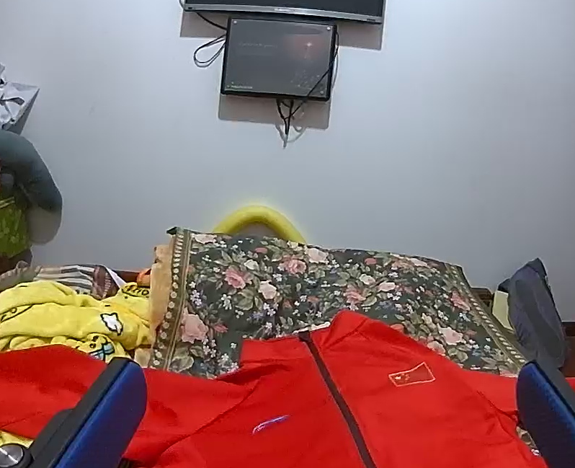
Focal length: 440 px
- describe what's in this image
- A red zip-up jacket is spread out in front of a dark floral fabric, with a yellow printed cloth on the left, a dark bag-like item on the right, and dark screens mounted on a pale wall behind.
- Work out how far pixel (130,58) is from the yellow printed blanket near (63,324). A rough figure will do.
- 4 ft
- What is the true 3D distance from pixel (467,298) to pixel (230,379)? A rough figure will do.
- 2 ft
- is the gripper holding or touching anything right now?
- The two blue-and-black jaws are open with nothing clearly gripped, though they overlap the red jacket in view and I can't tell if they're touching it.
